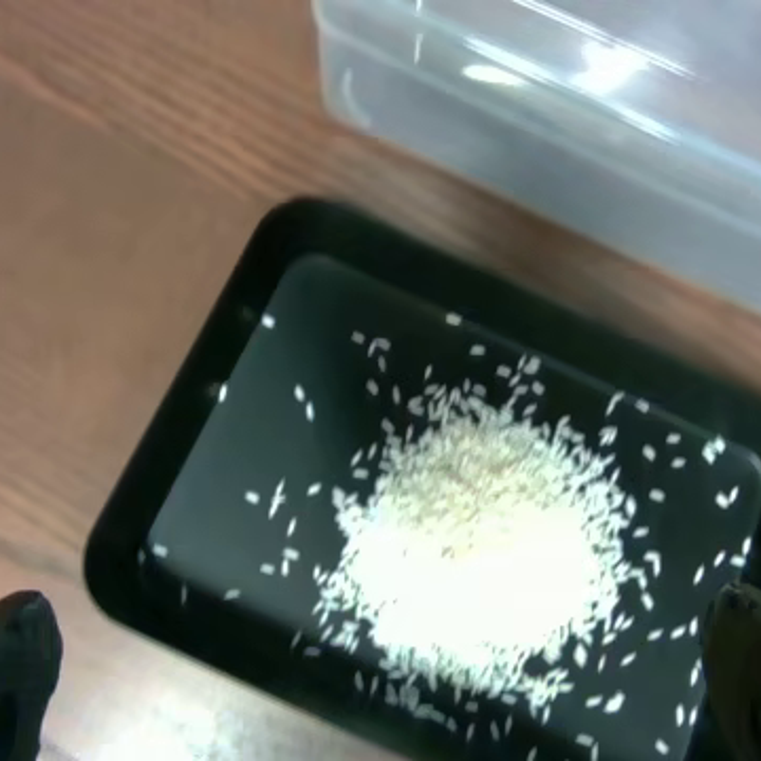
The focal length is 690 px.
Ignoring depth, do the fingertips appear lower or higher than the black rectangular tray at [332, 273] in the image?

Lower

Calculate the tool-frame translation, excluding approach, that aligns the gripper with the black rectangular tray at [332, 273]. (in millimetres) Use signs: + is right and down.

(-24, 25)

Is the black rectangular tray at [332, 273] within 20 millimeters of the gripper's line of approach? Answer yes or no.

No

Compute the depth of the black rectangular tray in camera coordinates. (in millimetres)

323

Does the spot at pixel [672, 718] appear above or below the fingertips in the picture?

Below

